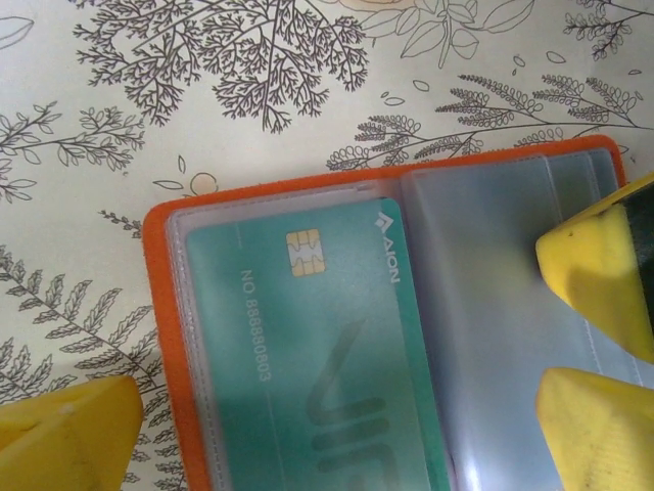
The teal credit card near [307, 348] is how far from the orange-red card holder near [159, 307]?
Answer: About 4.1 centimetres.
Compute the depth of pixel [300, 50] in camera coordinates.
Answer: About 11.8 centimetres.
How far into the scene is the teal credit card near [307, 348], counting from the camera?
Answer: About 10.2 centimetres.
